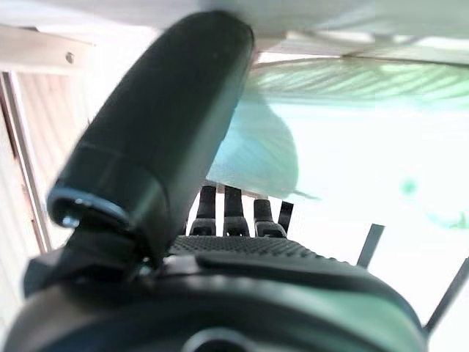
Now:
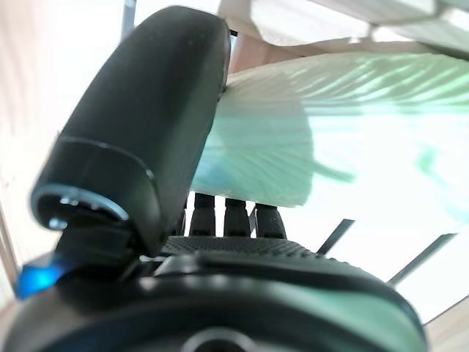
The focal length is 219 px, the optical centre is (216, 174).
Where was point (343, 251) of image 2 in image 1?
[382, 269]
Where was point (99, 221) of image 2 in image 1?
on the gripper
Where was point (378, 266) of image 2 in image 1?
[429, 282]
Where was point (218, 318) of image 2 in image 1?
on the gripper
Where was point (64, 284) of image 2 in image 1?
on the gripper
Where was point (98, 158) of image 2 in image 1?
on the gripper
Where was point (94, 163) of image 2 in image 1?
on the gripper
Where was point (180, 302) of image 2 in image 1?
on the gripper
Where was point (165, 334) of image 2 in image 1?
on the gripper
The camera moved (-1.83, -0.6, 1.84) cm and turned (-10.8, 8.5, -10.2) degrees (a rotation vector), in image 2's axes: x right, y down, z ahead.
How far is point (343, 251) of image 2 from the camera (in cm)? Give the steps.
Same point in image 1: (382, 269)
Lens distortion: small
Corrected for the turn = (382, 269) rotated by (10.8, -8.5, 10.2) degrees = (315, 238)
Disparity in x = 315 - 343 = -28 px
Pixels from centre = 315 - 216 = 99 px
Depth = (focal length * move right - pixels from centre * move ahead) / disparity = (219 * (-1.83) - 99 * 1.84) / (-28) = (-400.77 - 182.16) / (-28) = -582.93 / (-28) = 20.8 cm
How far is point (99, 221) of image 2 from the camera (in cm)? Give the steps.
Same point in image 1: it moves with the camera, so can't triangulate
Estimated depth: about 5.2 cm
